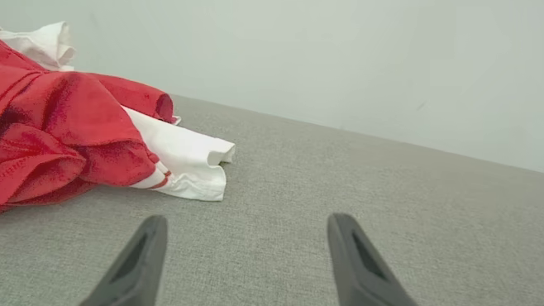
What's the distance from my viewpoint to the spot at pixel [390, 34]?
It's roughly 69.5 cm from the lens.
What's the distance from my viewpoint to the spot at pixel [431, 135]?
It's roughly 75.2 cm from the lens.
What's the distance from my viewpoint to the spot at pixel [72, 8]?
It's roughly 70.2 cm from the lens.
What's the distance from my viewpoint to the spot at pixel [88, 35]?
It's roughly 71.7 cm from the lens.
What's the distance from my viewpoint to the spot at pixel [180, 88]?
It's roughly 74.2 cm from the lens.
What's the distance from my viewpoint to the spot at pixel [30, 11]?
It's roughly 70.6 cm from the lens.
